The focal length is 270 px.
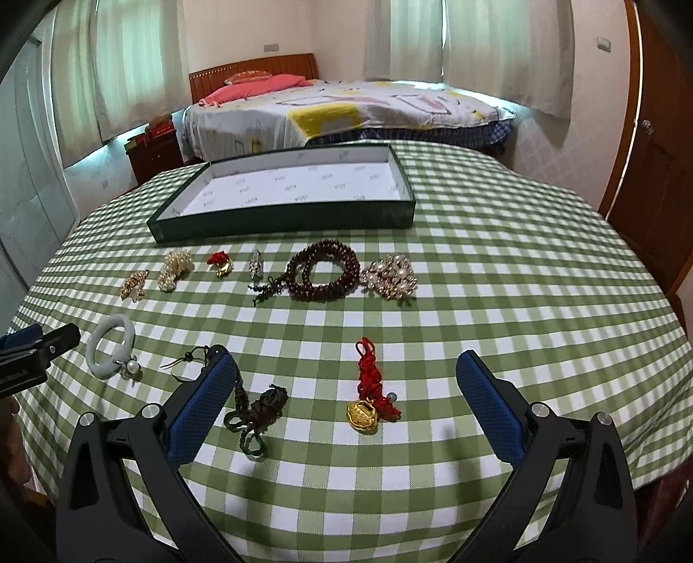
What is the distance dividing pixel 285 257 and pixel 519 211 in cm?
32.1

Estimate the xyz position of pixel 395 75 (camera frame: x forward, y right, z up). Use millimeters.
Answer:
(1584, 371, 1564)

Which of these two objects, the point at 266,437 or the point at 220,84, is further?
the point at 220,84

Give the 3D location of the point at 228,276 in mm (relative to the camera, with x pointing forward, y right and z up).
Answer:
(239, -113, 2)

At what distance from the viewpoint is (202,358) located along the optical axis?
0.175m

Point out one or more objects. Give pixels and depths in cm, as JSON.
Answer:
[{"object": "red-knotted gold lock charm", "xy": [370, 399], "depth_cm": 14.7}, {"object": "shallow green tray", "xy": [282, 218], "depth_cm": 27.2}]

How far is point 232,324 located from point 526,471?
208 millimetres

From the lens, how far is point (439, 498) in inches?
4.07

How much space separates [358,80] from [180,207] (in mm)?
2402

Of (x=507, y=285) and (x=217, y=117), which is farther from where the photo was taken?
(x=217, y=117)

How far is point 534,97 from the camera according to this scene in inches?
38.43

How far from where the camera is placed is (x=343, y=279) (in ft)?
0.708

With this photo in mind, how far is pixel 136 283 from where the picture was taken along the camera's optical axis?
9.31 inches

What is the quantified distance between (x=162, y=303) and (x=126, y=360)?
0.069 metres

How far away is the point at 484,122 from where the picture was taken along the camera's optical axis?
105.5cm

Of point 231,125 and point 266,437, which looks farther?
point 231,125

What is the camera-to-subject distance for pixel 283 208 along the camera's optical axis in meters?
0.263

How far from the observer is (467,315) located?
196 mm
